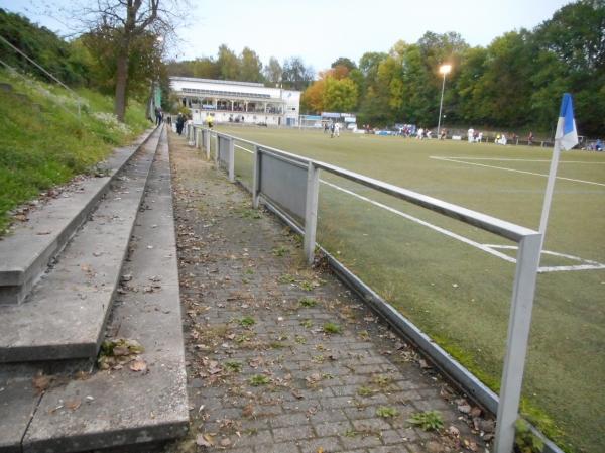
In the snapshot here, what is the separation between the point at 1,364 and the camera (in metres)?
2.66

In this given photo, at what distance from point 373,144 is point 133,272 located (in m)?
34.0

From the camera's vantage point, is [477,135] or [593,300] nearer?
[593,300]

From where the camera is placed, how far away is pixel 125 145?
15.5m

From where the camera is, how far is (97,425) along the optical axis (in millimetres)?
2324

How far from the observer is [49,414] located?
7.78 ft

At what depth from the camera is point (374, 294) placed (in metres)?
4.43

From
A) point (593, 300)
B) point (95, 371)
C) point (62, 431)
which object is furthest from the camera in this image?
point (593, 300)

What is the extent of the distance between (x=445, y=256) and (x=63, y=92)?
18630mm

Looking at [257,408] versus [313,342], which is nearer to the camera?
[257,408]

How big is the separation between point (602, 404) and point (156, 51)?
2435cm

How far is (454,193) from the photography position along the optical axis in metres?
11.4

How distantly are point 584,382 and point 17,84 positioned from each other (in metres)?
15.5

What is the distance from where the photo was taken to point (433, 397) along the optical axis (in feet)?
9.96

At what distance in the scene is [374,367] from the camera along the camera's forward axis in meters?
3.38

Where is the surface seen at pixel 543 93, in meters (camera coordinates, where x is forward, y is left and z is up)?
(69.62, -35.84, 19.75)

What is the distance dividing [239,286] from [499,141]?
212 feet

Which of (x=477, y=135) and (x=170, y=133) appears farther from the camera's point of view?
(x=477, y=135)

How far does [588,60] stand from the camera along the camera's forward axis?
69.0 meters

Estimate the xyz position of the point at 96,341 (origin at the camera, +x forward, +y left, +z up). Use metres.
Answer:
(2.80, 1.23, -0.69)

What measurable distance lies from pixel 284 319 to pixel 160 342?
124 centimetres

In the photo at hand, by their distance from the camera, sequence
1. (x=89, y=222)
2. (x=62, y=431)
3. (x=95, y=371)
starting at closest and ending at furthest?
1. (x=62, y=431)
2. (x=95, y=371)
3. (x=89, y=222)

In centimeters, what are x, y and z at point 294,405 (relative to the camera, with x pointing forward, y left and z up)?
(288, 5, -110)
